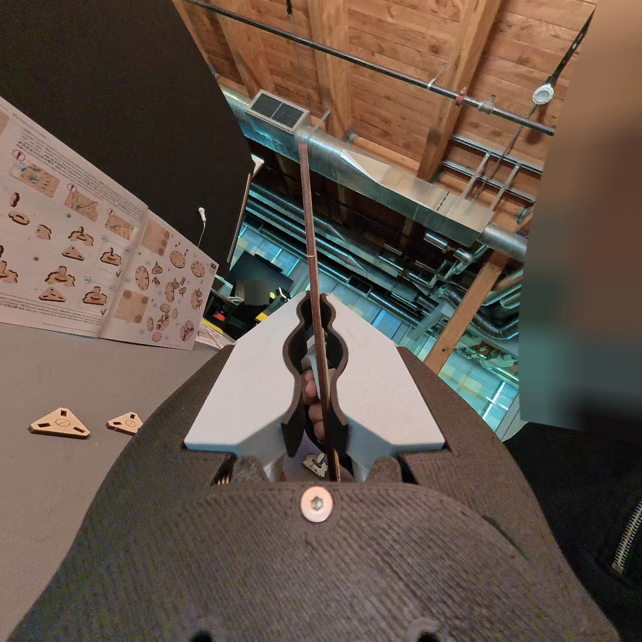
Depth estimate for the spot at pixel <57, 89>, please.
(1) 13.8 cm
(2) 4.4 cm
(3) 7.8 cm
(4) 24.5 cm
=> 4
Tell which is farther away: the spot at pixel <340, 305> or the spot at pixel <315, 189>.
(1) the spot at pixel <315, 189>
(2) the spot at pixel <340, 305>
=> 1
Looking at this photo, what's the depth of the spot at pixel <56, 52>?
(1) 11.8 cm
(2) 24.2 cm
=> 2
